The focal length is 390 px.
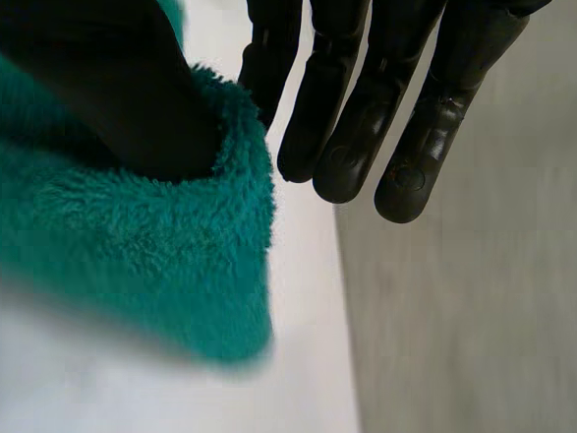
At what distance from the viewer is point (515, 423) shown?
542mm

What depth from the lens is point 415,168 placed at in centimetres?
11.7

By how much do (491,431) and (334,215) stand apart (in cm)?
38.8

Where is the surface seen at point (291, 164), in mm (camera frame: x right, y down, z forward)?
(1, -18, 134)

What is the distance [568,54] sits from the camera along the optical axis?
1.854 feet

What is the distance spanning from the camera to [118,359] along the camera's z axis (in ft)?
0.71

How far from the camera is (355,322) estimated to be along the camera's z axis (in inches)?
25.63

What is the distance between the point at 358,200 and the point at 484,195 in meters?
0.20

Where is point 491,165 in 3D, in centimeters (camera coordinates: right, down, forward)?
(31.0, -7.7, 59.2)

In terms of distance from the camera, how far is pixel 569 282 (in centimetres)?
53.4

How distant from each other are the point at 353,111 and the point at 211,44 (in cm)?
29.0

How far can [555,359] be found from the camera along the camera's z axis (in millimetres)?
531

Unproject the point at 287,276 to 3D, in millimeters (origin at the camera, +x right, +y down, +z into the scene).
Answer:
(-1, 67, 437)

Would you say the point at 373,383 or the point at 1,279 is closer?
the point at 1,279

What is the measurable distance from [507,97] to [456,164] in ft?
0.41

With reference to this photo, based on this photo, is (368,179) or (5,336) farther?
(368,179)

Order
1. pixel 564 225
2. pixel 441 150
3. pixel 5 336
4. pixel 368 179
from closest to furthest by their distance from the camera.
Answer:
pixel 441 150 < pixel 5 336 < pixel 564 225 < pixel 368 179

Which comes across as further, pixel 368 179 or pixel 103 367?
pixel 368 179

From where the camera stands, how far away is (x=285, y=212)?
18.14 inches

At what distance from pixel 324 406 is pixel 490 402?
0.26 meters

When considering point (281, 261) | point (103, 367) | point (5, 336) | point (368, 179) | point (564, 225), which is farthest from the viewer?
point (368, 179)

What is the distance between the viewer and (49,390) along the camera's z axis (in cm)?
18.0

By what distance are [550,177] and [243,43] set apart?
467 mm
